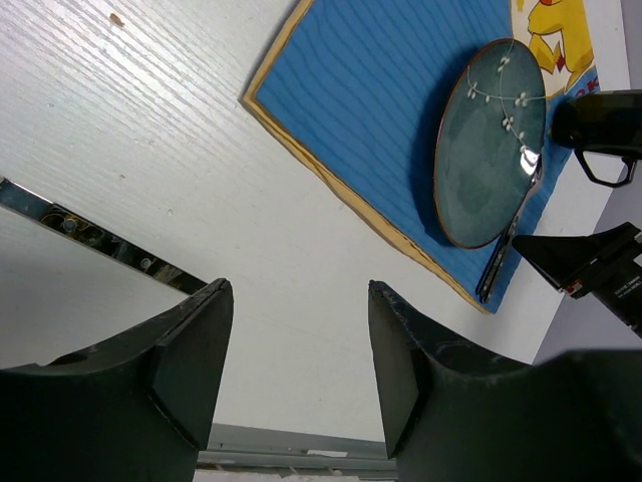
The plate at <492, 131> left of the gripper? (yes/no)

No

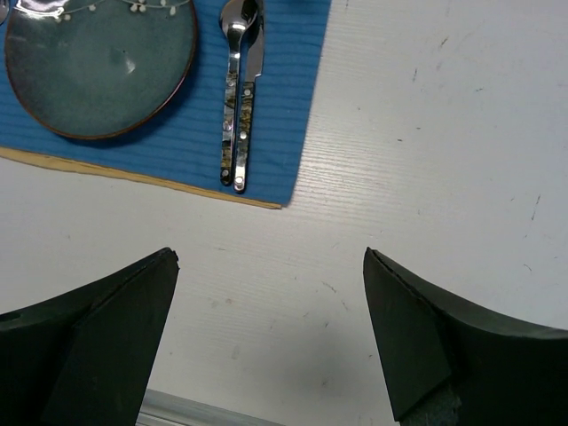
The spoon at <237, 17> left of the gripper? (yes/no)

Yes

